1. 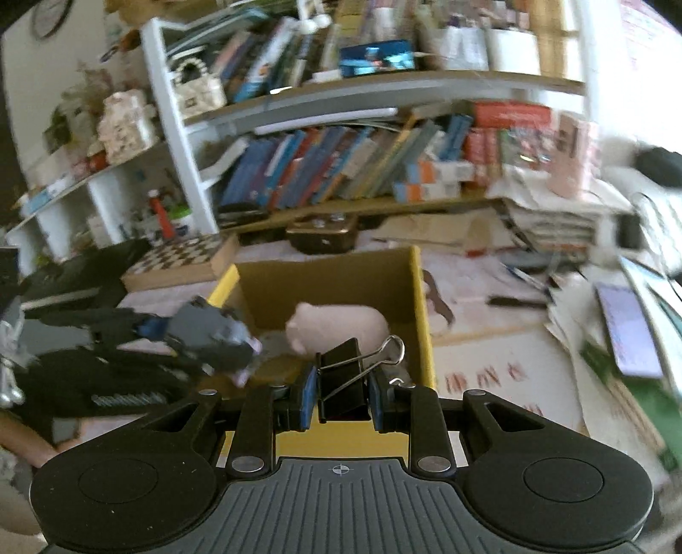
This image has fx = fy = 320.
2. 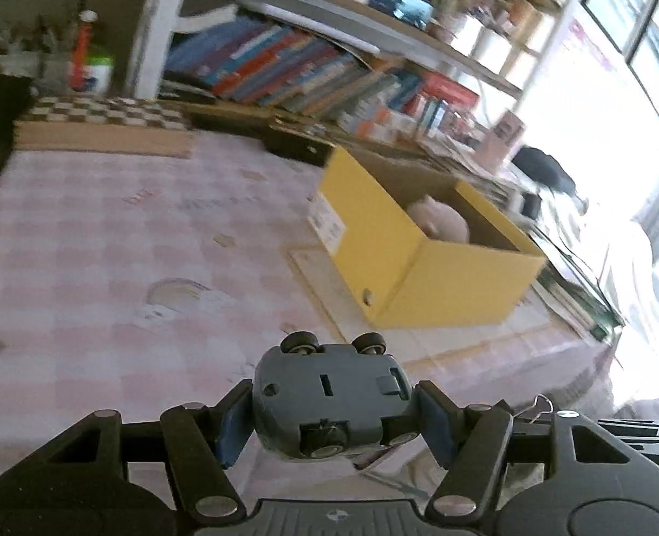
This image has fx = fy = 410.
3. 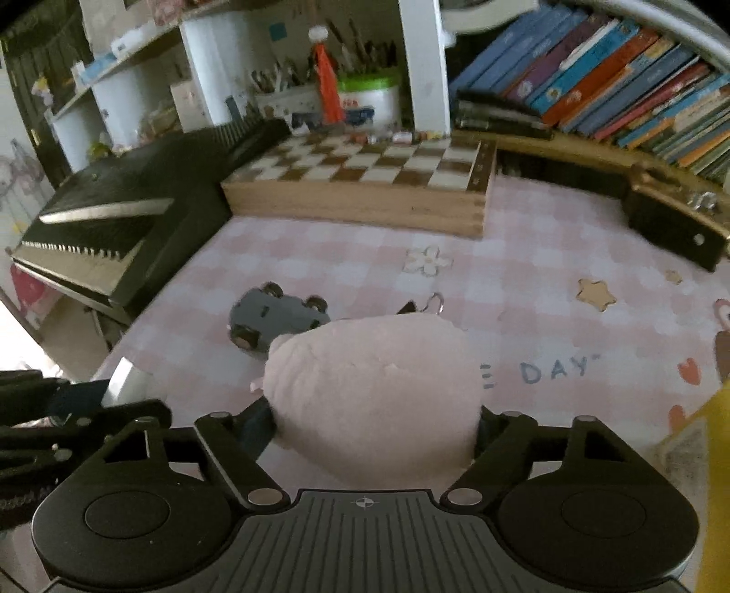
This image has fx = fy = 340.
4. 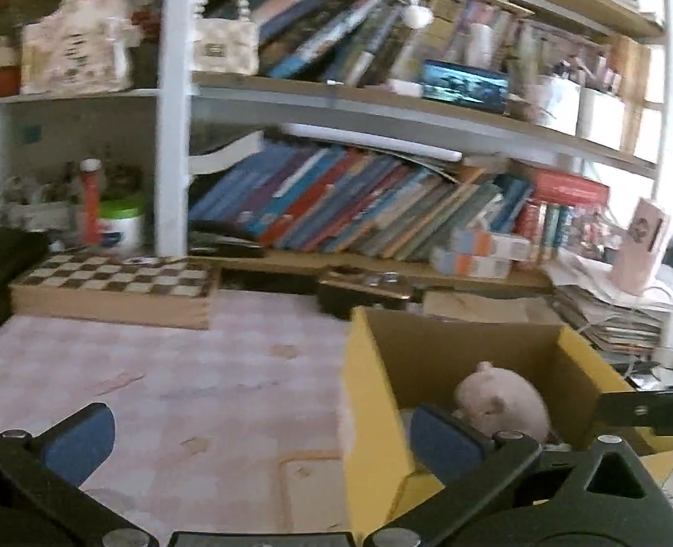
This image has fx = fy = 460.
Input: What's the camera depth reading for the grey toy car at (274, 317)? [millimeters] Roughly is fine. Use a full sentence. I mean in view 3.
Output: The range from the camera to the grey toy car at (274, 317) is 189 mm.
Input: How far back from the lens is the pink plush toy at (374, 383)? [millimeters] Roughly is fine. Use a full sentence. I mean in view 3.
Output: Along the camera's viewing axis, the pink plush toy at (374, 383) is 94 mm out.
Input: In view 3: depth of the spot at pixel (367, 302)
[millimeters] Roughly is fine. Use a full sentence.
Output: The distance from the camera to the spot at pixel (367, 302) is 250 mm.
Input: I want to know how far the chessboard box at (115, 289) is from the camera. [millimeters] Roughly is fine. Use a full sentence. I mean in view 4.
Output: The chessboard box at (115, 289) sits 547 mm from the camera.
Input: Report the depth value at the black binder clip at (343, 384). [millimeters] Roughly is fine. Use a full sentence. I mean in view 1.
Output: The black binder clip at (343, 384) is at a depth of 124 mm.
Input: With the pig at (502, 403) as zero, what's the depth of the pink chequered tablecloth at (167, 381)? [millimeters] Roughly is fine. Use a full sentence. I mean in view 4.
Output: The pink chequered tablecloth at (167, 381) sits deeper in the scene than the pig at (502, 403), by 93 mm.
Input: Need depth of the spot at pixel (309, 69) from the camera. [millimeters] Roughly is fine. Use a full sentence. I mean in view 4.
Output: Measured from the camera, the spot at pixel (309, 69) is 725 mm away.
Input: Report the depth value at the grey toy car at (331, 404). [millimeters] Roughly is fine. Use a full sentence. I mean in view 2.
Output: The grey toy car at (331, 404) has a depth from the camera of 123 mm.
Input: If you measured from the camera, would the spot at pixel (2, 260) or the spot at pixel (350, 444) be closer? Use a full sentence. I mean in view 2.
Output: Of the spot at pixel (2, 260) and the spot at pixel (350, 444), the camera is closer to the spot at pixel (350, 444).
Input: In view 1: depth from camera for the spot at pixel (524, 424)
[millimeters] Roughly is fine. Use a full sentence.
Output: The photo places the spot at pixel (524, 424) at a depth of 65 mm.
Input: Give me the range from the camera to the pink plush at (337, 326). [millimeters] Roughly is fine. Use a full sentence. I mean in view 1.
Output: Measured from the camera, the pink plush at (337, 326) is 311 mm away.
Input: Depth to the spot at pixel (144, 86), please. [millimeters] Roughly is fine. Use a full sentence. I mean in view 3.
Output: The spot at pixel (144, 86) sits 637 mm from the camera.
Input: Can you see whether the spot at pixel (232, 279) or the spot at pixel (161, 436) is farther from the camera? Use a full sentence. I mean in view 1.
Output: As for the spot at pixel (232, 279) and the spot at pixel (161, 436), the farther away is the spot at pixel (232, 279).
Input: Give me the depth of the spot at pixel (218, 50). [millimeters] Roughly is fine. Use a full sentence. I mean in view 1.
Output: The spot at pixel (218, 50) appears at a camera distance of 509 mm.
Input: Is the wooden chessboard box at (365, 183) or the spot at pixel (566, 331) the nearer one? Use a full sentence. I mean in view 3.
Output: For the wooden chessboard box at (365, 183) versus the spot at pixel (566, 331), closer to the camera is the spot at pixel (566, 331).
